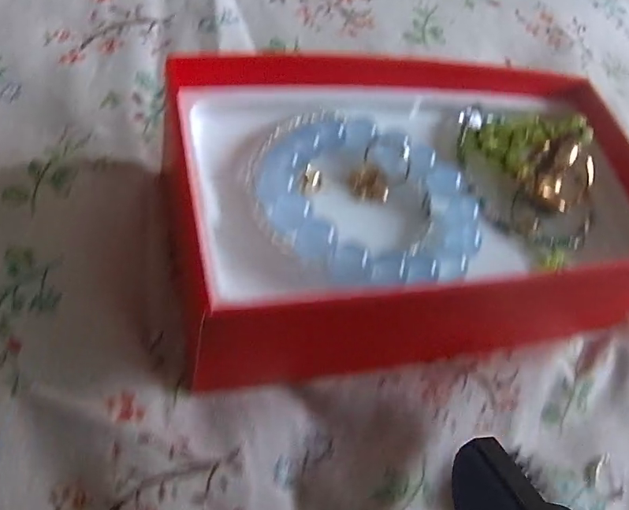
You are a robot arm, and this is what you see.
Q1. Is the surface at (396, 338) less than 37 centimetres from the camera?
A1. yep

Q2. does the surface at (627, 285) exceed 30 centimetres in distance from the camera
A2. nope

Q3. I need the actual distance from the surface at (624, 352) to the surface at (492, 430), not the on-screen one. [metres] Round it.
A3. It's about 0.08 metres.

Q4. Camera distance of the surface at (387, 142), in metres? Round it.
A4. The surface at (387, 142) sits about 0.19 metres away.

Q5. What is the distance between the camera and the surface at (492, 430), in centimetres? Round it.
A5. Approximately 18 centimetres.

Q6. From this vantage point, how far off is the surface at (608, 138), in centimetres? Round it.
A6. Close to 21 centimetres.

